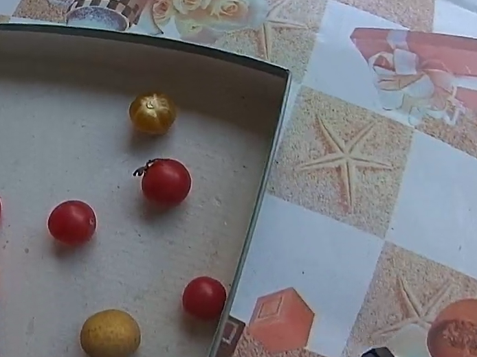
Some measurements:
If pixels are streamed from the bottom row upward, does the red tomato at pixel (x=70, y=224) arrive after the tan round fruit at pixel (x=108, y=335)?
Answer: yes
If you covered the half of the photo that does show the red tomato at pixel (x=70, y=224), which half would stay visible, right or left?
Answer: right
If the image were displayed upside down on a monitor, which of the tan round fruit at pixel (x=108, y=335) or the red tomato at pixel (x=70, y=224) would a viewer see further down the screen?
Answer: the red tomato
